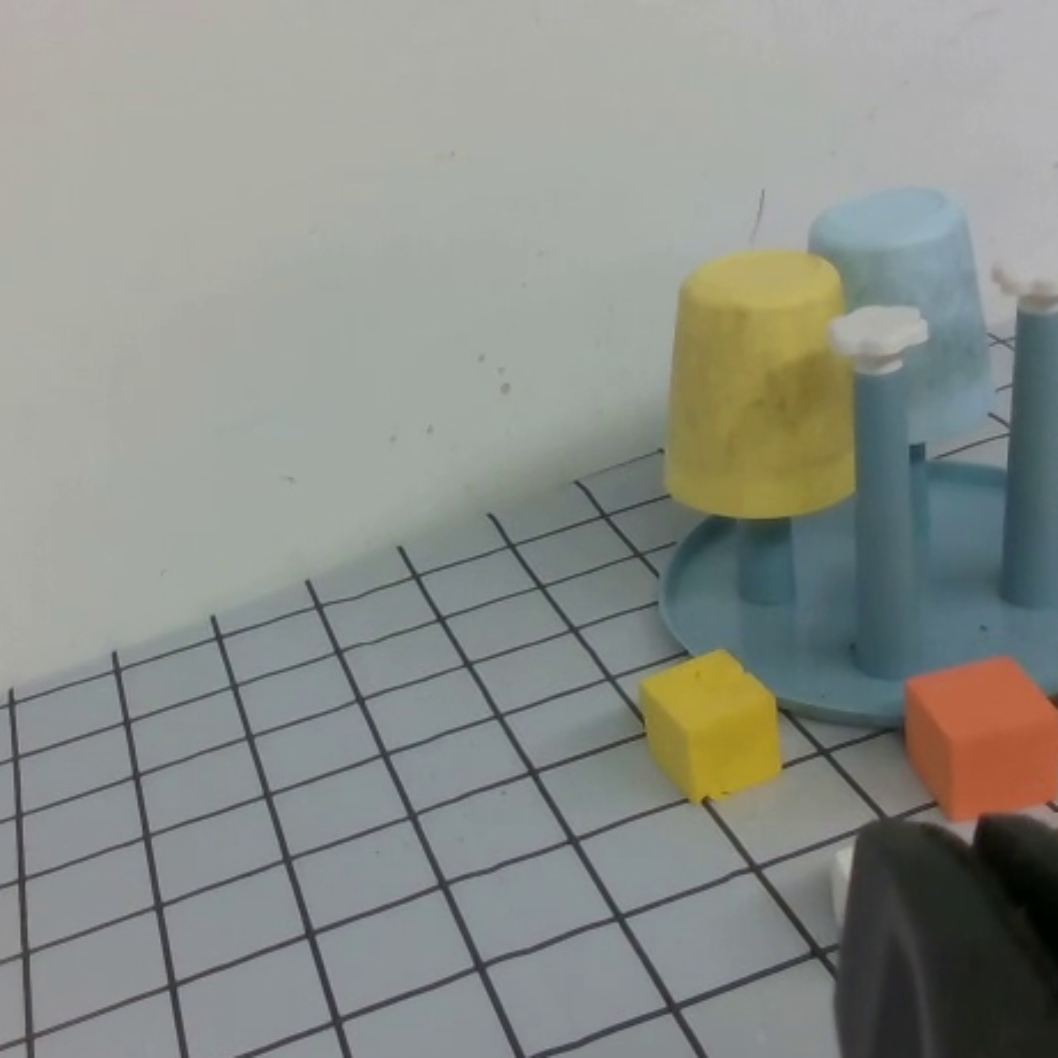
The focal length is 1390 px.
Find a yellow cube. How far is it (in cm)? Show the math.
Position in the image: (705, 710)
Edge pixels: (691, 659), (735, 790)
Apparent span = √((735 - 691)² + (790 - 659)²) = 138 px
Real span ≈ 4.8 cm
Depth = focal length × real span / apparent span = 1390 × 4.8 / 138 = 48.3 cm
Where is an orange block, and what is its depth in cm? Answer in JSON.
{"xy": [981, 721], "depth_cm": 44.5}
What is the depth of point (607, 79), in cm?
61.7
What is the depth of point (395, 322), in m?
0.630
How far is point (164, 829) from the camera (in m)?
0.526
